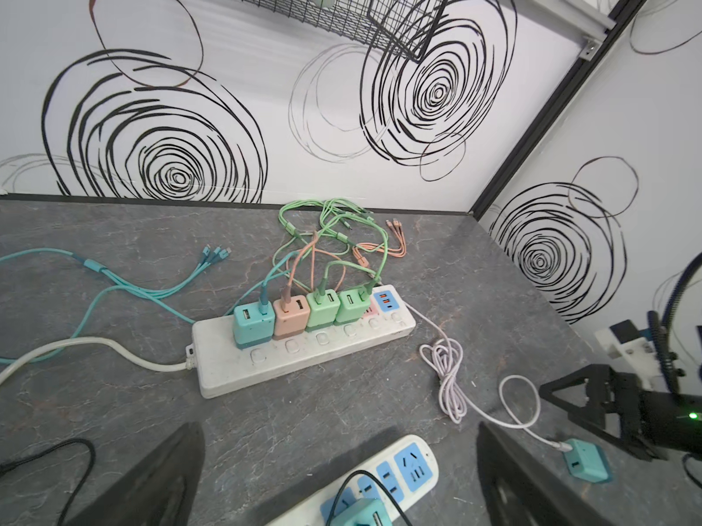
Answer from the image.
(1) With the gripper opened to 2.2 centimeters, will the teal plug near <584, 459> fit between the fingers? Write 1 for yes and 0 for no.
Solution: 0
